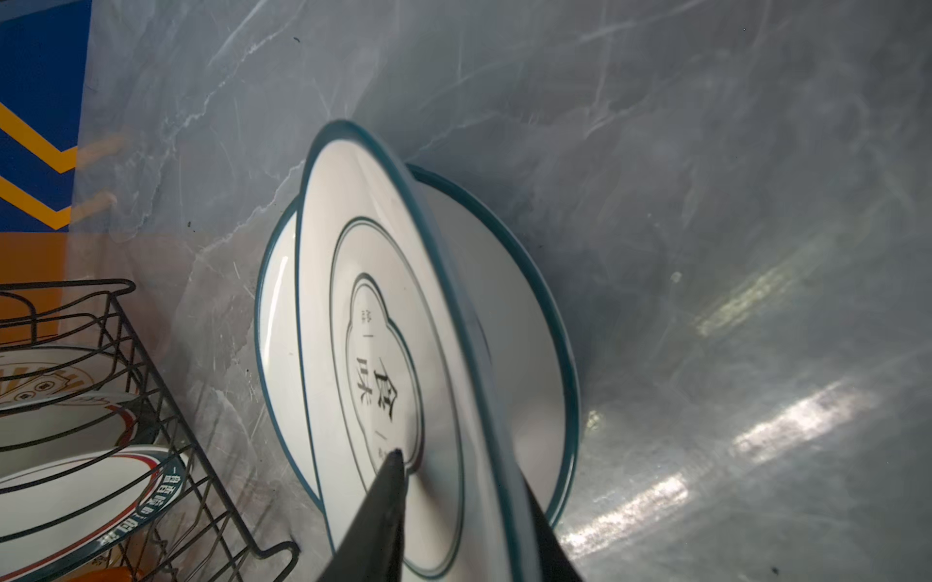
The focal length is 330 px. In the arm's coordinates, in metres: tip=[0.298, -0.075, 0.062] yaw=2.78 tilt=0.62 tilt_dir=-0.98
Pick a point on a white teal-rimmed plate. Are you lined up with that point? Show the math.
White teal-rimmed plate: pixel (141, 467)
Where the gripper would land if lowered straight down: (511, 395)
Offset right in the image ≈ -0.307 m
Offset up in the image ≈ -0.115 m
Image right, in the arm's axes = (cos(yaw), sin(yaw)) = (cos(2.78), sin(2.78)) = (-0.935, 0.354)
Image up, in the arm's axes = (-sin(yaw), cos(yaw)) = (-0.354, -0.935)
Move = offset right × image right + offset up × image up = -0.307 × (-0.935, 0.354) + (-0.115) × (-0.354, -0.935) = (0.328, -0.001) m
Target = tip + move = (0.298, -0.075) + (0.328, -0.001) = (0.626, -0.076) m
Length of the move = √(0.328² + (-0.001)²) = 0.328 m
Lined up (within 0.02 m)? 0.328 ≥ 0.02, so no
